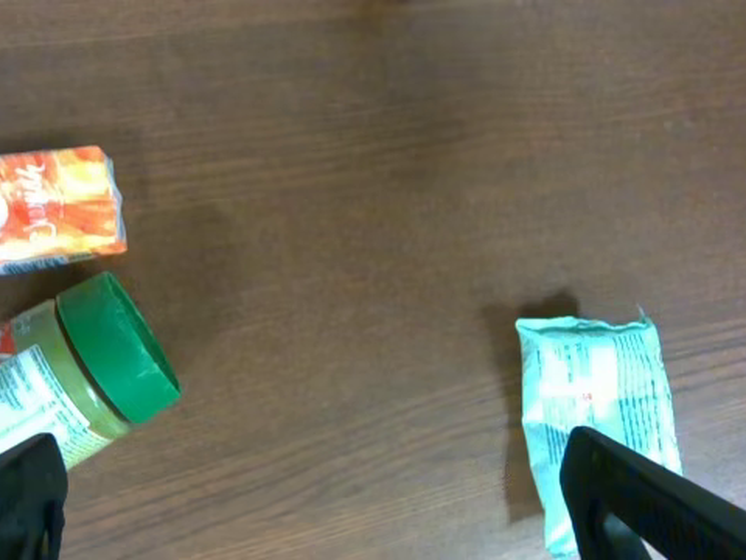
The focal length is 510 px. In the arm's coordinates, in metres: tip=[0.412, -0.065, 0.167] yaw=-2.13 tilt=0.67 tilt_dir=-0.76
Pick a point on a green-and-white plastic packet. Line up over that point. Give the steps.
Green-and-white plastic packet: pixel (592, 367)
Where the gripper would land: (263, 410)
Gap right in the image ≈ 0.169 m
Gap up in the image ≈ 0.023 m
Image right, in the arm's axes = (cos(yaw), sin(yaw)) = (cos(-2.13), sin(-2.13)) = (-0.531, -0.848)
Image up, in the arm's axes = (-sin(yaw), cos(yaw)) = (0.848, -0.531)
Move = gap right * image right + gap up * image up = 0.169 * (-0.531, -0.848) + 0.023 * (0.848, -0.531) = (-0.070, -0.156) m
New position = tip + move = (0.412, -0.065) + (-0.070, -0.156) = (0.342, -0.221) m
Length of the move = sqrt((-0.070)^2 + (-0.156)^2) = 0.171 m
Lined up before moving (within 0.02 m)? 0.171 >= 0.02, so no
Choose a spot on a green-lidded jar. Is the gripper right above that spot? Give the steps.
Green-lidded jar: pixel (64, 375)
Where the gripper would land: (263, 410)
Gap right in the image ≈ -0.079 m
Gap up in the image ≈ 0.017 m
Image right, in the arm's axes = (cos(yaw), sin(yaw)) = (cos(-2.13), sin(-2.13)) = (-0.531, -0.848)
Image up, in the arm's axes = (-sin(yaw), cos(yaw)) = (0.848, -0.531)
Move = gap right * image right + gap up * image up = -0.079 * (-0.531, -0.848) + 0.017 * (0.848, -0.531) = (0.056, 0.058) m
New position = tip + move = (0.412, -0.065) + (0.056, 0.058) = (0.468, -0.007) m
Length of the move = sqrt(0.056^2 + 0.058^2) = 0.081 m
Lined up (within 0.02 m)? 0.081 >= 0.02, so no
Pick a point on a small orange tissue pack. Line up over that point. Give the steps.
Small orange tissue pack: pixel (30, 203)
Where the gripper would land: (263, 410)
Gap right in the image ≈ -0.114 m
Gap up in the image ≈ 0.097 m
Image right, in the arm's axes = (cos(yaw), sin(yaw)) = (cos(-2.13), sin(-2.13)) = (-0.531, -0.848)
Image up, in the arm's axes = (-sin(yaw), cos(yaw)) = (0.848, -0.531)
Move = gap right * image right + gap up * image up = -0.114 * (-0.531, -0.848) + 0.097 * (0.848, -0.531) = (0.143, 0.045) m
New position = tip + move = (0.412, -0.065) + (0.143, 0.045) = (0.555, -0.020) m
Length of the move = sqrt(0.143^2 + 0.045^2) = 0.150 m
Lined up before moving (within 0.02 m)? 0.150 >= 0.02, so no
